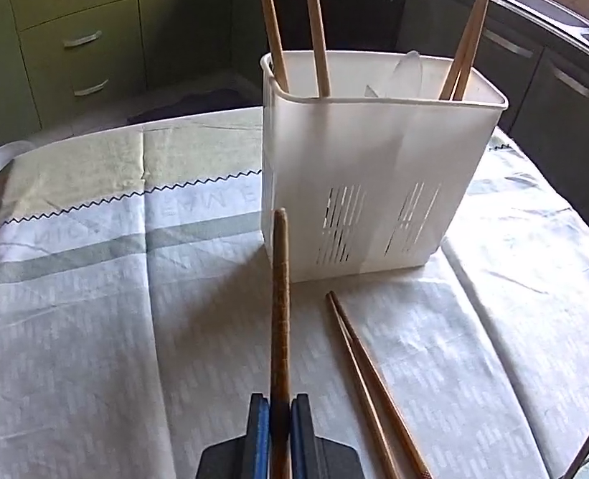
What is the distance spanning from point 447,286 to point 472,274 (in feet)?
0.10

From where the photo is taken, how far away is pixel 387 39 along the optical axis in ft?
3.77

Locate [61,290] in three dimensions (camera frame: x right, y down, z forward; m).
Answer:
(-0.181, 0.035, 0.309)

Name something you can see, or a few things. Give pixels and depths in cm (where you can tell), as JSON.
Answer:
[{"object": "white utensil basket", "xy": [367, 189], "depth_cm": 27.0}, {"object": "dark wooden chopstick", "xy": [279, 304]}, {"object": "tabletop", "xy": [109, 332], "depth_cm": 28.9}]

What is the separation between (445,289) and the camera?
34.2cm

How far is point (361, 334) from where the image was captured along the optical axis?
30.7 centimetres

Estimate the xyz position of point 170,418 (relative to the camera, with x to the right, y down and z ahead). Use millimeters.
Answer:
(-78, 110, 251)

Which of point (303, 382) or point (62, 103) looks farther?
point (62, 103)

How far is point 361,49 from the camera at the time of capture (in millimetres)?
1248

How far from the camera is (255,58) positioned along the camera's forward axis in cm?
174.9

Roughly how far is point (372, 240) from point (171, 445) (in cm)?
19.3

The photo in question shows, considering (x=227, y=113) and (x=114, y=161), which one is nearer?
(x=114, y=161)

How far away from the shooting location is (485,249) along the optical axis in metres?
0.38

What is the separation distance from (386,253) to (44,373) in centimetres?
26.3

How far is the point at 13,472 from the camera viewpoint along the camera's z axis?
209 millimetres

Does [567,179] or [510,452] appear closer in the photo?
[510,452]

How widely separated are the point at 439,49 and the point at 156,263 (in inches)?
38.78

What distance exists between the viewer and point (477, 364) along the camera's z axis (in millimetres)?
298
